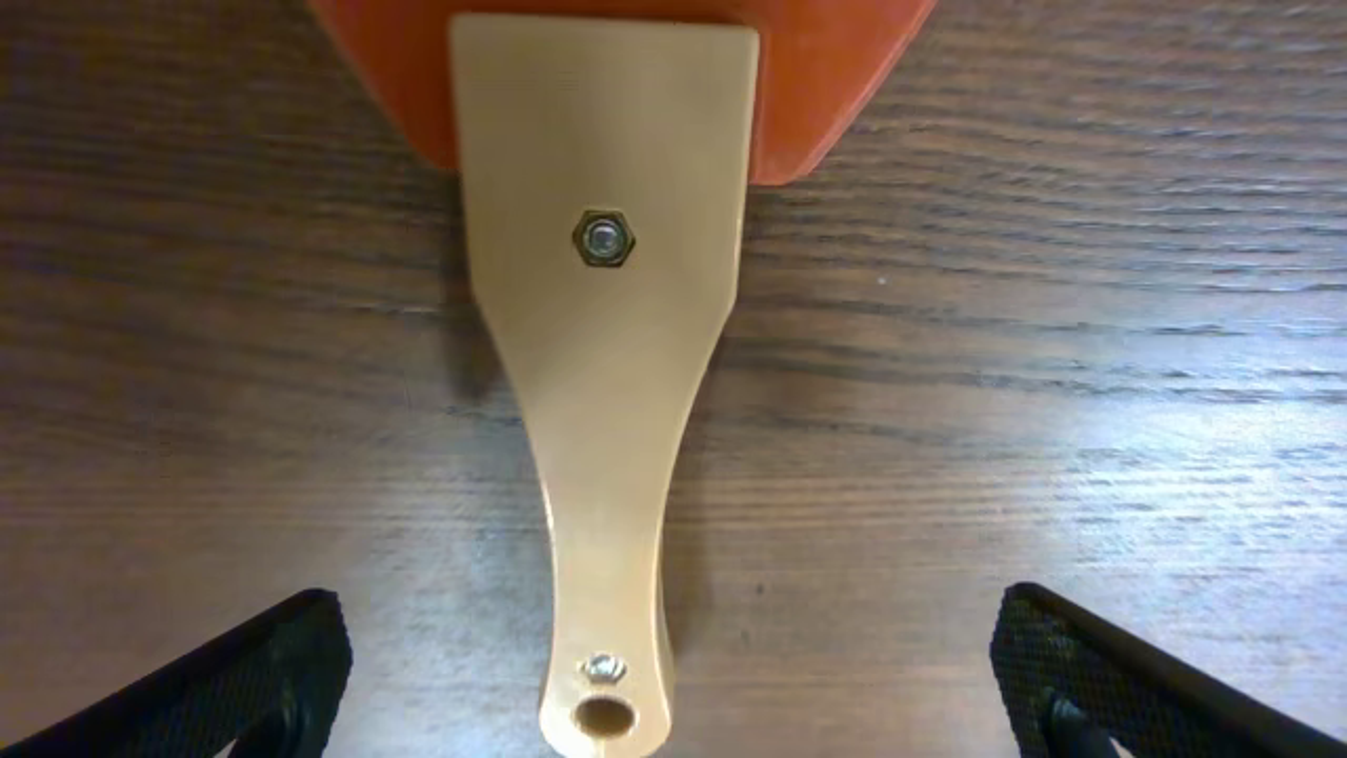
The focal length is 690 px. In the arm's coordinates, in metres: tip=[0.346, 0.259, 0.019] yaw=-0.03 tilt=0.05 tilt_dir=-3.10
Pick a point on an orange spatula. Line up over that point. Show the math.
Orange spatula: at (611, 108)
Where the gripper would land: (673, 554)
Error right in the image ≈ -0.007 m
Error up in the image ≈ 0.066 m
Image right, in the arm's axes = (cos(yaw), sin(yaw)) = (cos(-0.03), sin(-0.03)) = (1.000, -0.030)
Image up, in the arm's axes = (-sin(yaw), cos(yaw)) = (0.030, 1.000)
Move = error right × image right + error up × image up = -0.007 × (1.000, -0.030) + 0.066 × (0.030, 1.000) = (-0.005, 0.066) m
Target = tip + move = (0.346, 0.259) + (-0.005, 0.066) = (0.341, 0.325) m
Length of the move = √((-0.005)² + 0.066²) = 0.066 m
Lined up to begin with (within 0.02 m)? 0.066 ≥ 0.02, so no
